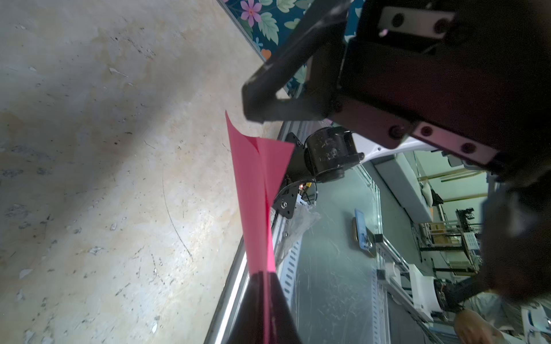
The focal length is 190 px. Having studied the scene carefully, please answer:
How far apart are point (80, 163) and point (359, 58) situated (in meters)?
0.270

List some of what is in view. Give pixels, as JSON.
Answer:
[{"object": "paper", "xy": [257, 190]}]

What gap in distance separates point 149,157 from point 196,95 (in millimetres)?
135

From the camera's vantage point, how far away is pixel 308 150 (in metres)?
0.365

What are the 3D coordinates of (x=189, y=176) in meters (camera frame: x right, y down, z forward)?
(-0.112, 0.005, 0.282)

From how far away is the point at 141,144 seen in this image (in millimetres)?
248

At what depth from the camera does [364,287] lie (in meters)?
0.552

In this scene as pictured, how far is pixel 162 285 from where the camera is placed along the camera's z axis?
22.3cm

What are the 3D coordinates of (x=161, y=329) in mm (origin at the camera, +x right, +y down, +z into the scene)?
(-116, 162, 212)

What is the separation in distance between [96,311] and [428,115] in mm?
299

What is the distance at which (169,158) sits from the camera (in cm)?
26.8

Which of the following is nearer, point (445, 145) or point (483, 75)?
point (483, 75)

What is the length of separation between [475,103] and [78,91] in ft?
1.104

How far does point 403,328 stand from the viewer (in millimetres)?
674

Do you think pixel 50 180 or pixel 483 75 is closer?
pixel 483 75

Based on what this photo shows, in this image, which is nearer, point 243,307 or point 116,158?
point 243,307

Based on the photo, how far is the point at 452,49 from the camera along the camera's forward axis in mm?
82

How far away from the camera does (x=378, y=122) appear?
0.111m
